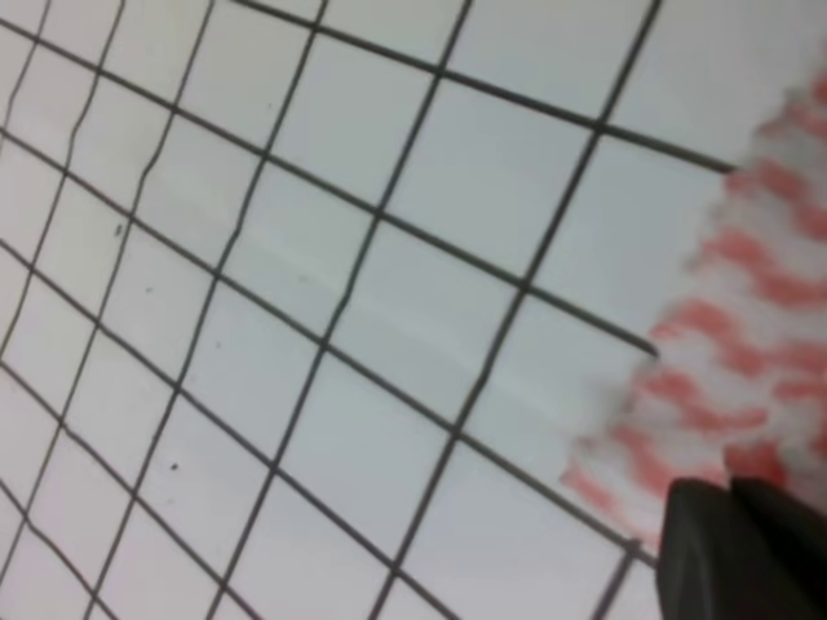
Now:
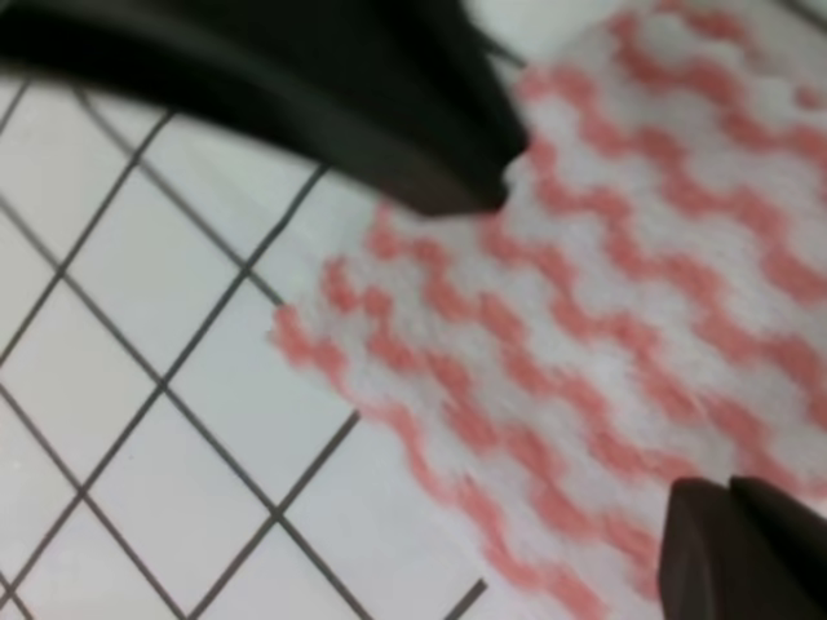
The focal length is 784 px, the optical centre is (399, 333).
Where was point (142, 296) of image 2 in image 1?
[350, 474]
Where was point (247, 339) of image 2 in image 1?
[468, 501]
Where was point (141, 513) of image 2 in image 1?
out of view
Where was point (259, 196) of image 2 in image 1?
[450, 348]
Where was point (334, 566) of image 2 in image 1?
out of view
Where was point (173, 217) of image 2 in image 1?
[367, 387]
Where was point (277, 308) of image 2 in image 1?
[494, 461]
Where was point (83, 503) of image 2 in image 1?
out of view
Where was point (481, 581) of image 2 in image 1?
out of view
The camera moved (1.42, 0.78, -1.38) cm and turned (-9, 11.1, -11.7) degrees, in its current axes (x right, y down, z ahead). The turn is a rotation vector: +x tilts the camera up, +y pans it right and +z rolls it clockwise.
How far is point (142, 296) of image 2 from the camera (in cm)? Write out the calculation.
In image 1: (350, 474)
Lens distortion: small
With the camera's turn undone = (350, 474) rotated by (9, -11.1, 11.7) degrees = (180, 324)
Parallax in x = 180 - 142 = 38 px
Pixels from centre = 180 - 399 = -219 px
Depth = (focal length * move right - pixels from centre * move ahead) / parallax = (784 * 1.42 - (-219) * (-1.38)) / 38 = (1113.28 - 302.22) / 38 = 811.06 / 38 = 21.3 cm
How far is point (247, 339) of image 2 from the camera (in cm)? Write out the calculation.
In image 1: (468, 501)
Lens distortion: small
With the camera's turn undone = (468, 501) rotated by (9, -11.1, 11.7) degrees = (294, 371)
Parallax in x = 294 - 247 = 47 px
Pixels from centre = 294 - 399 = -105 px
Depth = (focal length * move right - pixels from centre * move ahead) / parallax = (784 * 1.42 - (-105) * (-1.38)) / 47 = (1113.28 - 144.9) / 47 = 968.38 / 47 = 20.6 cm
